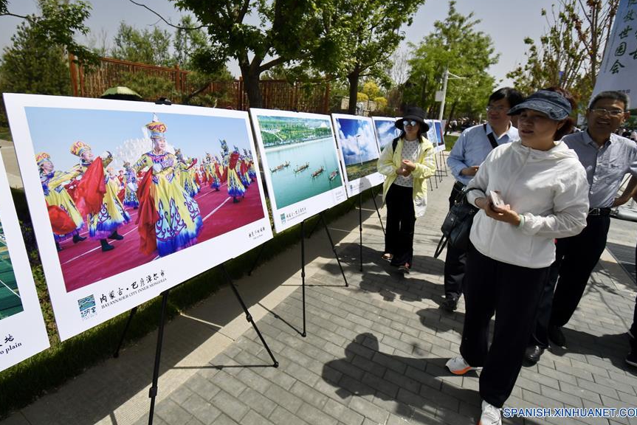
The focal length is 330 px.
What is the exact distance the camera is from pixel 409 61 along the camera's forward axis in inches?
994

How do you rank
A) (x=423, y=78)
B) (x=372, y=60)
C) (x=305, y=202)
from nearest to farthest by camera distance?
(x=305, y=202) → (x=372, y=60) → (x=423, y=78)

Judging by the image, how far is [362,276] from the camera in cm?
438

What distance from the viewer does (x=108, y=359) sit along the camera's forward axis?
2.68 metres

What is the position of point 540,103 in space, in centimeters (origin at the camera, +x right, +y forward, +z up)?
(123, 182, 60)

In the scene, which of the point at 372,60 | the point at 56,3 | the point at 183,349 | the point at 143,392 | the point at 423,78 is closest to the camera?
the point at 143,392

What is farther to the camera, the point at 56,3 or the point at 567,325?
the point at 56,3

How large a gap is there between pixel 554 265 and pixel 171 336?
340cm

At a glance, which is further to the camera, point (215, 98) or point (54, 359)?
point (215, 98)

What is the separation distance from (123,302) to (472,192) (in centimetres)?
229

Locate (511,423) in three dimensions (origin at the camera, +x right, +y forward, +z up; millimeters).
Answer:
(1347, 2314, -1477)

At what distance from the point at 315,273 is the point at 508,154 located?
2.90 metres

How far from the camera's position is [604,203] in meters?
2.80

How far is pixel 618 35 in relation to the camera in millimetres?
5421

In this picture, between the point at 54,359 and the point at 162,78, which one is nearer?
the point at 54,359

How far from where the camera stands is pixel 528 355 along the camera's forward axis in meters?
2.93

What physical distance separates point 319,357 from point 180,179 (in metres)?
1.83

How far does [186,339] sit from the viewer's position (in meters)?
2.98

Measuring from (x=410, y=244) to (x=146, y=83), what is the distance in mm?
14944

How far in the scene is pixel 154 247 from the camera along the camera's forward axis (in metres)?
2.02

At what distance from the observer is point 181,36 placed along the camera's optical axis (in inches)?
2142

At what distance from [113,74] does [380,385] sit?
1516cm

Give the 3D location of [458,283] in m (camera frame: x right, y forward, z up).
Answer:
(1.52, 3.61, -0.78)
